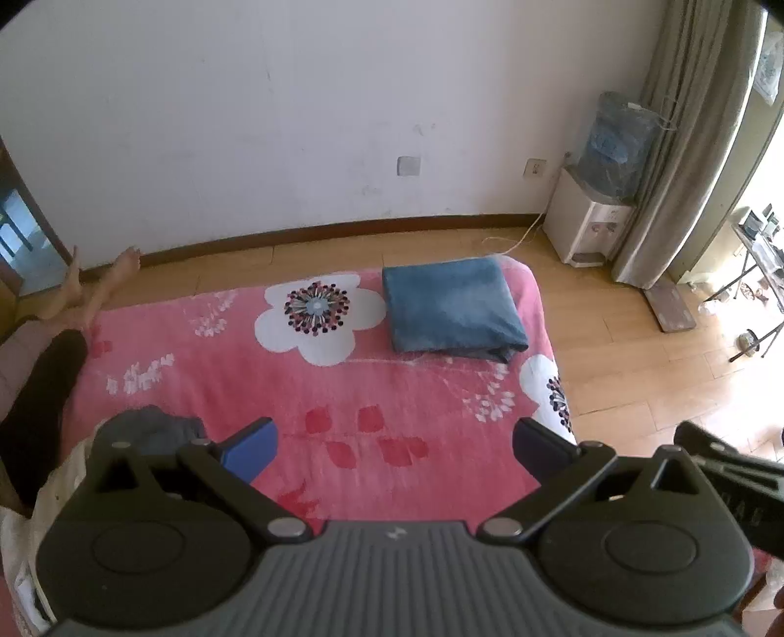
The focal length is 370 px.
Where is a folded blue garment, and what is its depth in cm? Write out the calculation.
Location: (451, 306)
Edge pixels: (388, 321), (516, 307)
Apparent span = √((516 − 388)² + (321 − 307)²) = 129 px
True span ≈ 24.5 cm
Depth = focal length × true span / apparent span = 370 × 24.5 / 129 = 70.3 cm
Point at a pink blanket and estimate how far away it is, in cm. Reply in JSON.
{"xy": [314, 392], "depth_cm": 59.7}
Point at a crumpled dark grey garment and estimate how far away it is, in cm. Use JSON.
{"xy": [147, 427], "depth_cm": 44.3}
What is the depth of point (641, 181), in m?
1.043
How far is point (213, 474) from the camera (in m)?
0.077
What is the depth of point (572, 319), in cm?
132.7
